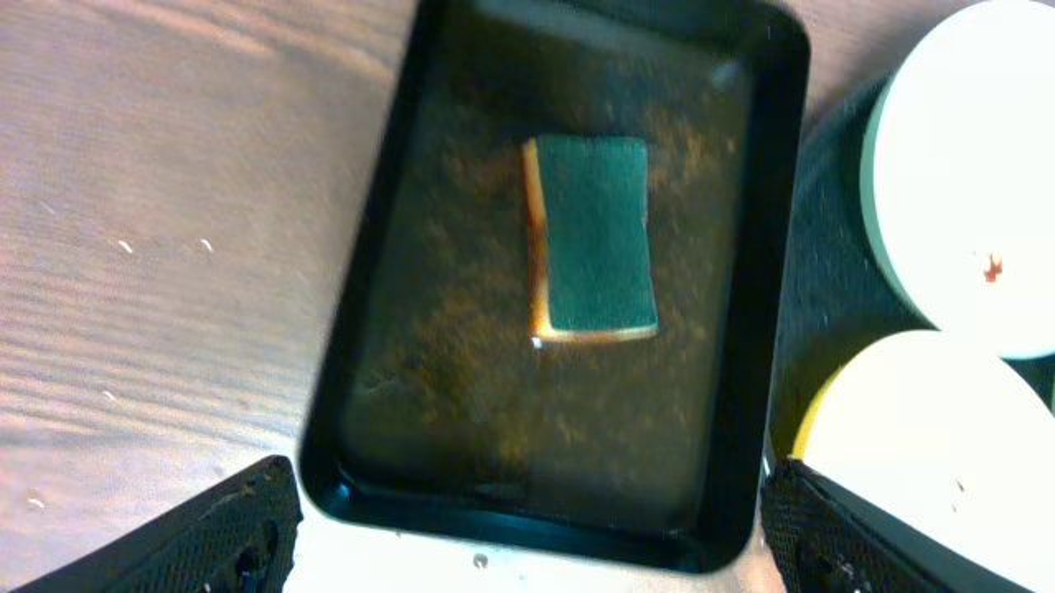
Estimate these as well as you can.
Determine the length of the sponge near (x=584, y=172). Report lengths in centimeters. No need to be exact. Best guess, 9 cm.
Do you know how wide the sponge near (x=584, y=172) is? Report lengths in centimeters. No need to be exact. Around 5 cm, I'd say.
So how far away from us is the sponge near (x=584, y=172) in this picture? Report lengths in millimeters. It's about 240 mm away.
